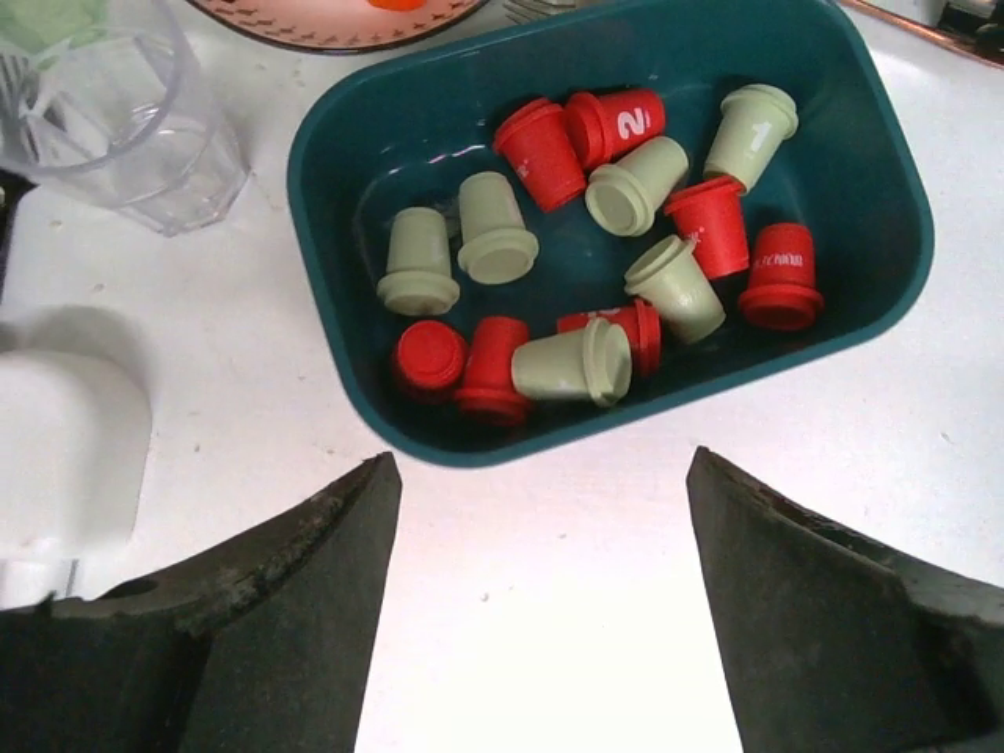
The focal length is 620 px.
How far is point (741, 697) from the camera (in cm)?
11.0
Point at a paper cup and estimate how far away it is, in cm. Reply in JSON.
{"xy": [667, 278], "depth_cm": 26.9}
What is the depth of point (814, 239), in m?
0.300
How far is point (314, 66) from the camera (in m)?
0.306
